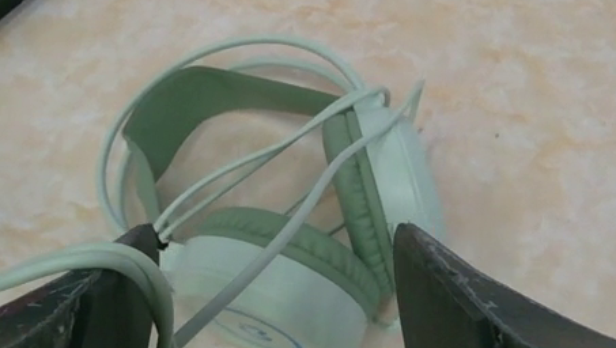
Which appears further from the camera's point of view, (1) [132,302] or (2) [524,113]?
(2) [524,113]

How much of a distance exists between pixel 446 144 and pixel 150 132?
19.7 centimetres

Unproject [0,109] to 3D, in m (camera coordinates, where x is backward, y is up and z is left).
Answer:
(-0.427, 0.048, 0.228)

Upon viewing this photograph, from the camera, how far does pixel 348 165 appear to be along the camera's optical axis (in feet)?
0.923

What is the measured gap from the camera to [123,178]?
0.390 meters

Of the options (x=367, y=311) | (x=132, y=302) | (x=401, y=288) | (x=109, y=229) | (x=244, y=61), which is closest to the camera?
(x=132, y=302)

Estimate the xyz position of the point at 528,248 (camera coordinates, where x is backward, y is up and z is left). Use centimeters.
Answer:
(-36.2, -4.5, -13.4)

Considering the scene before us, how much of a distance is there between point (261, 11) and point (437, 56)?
14.4 cm

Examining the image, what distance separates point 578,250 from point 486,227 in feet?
0.182

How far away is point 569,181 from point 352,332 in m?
0.197

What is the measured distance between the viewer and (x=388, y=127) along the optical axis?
29.2cm

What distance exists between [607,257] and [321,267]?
19.9 cm

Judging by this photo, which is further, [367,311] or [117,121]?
[117,121]

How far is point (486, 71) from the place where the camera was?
432 mm

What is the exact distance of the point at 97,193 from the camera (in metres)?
0.387

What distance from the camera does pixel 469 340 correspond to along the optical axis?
0.092 meters

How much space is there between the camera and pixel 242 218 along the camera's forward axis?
0.886ft

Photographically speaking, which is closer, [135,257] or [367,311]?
[135,257]

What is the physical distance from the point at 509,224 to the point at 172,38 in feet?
0.932

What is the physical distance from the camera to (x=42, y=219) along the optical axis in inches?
14.97

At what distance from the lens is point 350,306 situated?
26.8 cm

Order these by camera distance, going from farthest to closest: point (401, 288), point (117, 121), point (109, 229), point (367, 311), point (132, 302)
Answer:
point (117, 121), point (109, 229), point (367, 311), point (401, 288), point (132, 302)

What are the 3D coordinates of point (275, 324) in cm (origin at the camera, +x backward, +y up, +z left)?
(-26.2, -6.6, 1.5)
